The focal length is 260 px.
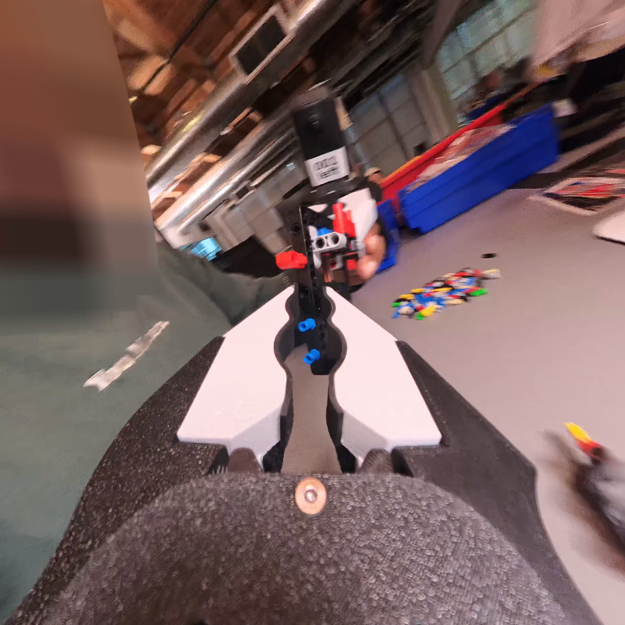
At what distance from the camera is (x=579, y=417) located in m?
0.142

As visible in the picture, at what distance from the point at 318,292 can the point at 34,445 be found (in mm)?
231

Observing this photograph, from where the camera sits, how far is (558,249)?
27.5cm

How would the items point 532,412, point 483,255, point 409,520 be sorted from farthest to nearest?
point 483,255 → point 532,412 → point 409,520

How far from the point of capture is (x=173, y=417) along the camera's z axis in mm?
68

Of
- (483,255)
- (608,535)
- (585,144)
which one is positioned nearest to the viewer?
(608,535)

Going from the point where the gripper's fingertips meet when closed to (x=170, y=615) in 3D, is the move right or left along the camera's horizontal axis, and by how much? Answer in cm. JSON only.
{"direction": "left", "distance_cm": 2.0}

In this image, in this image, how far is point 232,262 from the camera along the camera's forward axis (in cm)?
141.5

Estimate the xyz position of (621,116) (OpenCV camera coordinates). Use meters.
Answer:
(0.563, -0.357, 0.478)

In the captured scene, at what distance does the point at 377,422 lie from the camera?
2.64 inches

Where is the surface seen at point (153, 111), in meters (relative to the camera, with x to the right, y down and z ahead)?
(-2.221, -2.798, 3.655)

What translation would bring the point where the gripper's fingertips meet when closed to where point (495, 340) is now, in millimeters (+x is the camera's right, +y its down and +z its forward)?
(154, 38, 68)

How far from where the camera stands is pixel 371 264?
21.8cm

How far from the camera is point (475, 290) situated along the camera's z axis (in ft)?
0.960

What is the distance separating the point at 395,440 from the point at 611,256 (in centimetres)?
29.8

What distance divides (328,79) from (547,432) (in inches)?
237.78

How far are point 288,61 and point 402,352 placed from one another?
14.171 ft

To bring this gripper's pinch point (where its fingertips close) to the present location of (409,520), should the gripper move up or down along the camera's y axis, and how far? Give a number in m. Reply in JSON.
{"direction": "down", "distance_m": 0.051}

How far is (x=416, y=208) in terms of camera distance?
581 millimetres

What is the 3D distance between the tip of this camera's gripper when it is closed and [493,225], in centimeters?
42.1

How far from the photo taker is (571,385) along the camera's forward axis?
0.157 meters

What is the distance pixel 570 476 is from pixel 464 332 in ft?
0.466

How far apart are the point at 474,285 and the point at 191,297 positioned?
37.0cm

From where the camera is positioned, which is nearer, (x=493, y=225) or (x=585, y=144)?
(x=493, y=225)

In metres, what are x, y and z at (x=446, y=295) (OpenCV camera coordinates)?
(0.163, -0.021, 0.319)

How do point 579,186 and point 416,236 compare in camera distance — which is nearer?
point 579,186

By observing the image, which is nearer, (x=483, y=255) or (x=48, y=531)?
(x=48, y=531)
